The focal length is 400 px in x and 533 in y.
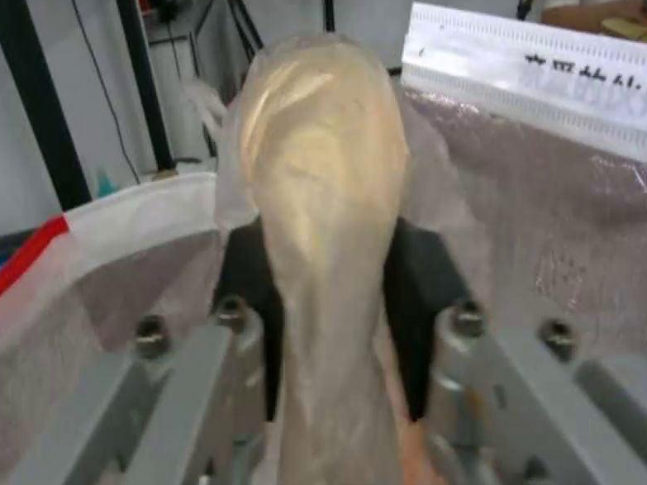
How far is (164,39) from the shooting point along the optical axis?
5.020 feet

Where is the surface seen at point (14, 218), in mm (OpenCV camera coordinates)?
(-557, -32, 682)

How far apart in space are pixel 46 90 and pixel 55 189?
14.4 centimetres

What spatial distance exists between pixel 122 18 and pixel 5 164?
52.9 centimetres

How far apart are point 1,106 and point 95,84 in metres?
0.33

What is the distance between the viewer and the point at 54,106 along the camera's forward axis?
2.125 ft

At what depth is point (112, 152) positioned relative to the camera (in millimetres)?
1037

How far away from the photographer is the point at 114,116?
41.30 inches

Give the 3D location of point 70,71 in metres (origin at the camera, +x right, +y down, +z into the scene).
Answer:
(-0.575, -0.292, 0.862)

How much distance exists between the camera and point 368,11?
2556 mm

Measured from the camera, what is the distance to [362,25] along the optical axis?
2595mm

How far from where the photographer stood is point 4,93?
66.1 cm

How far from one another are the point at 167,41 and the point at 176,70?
91 millimetres

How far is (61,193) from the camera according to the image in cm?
71.3

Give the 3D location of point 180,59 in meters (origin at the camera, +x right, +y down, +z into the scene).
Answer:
(-0.570, -0.548, 1.546)

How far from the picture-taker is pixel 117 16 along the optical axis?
3.542 ft
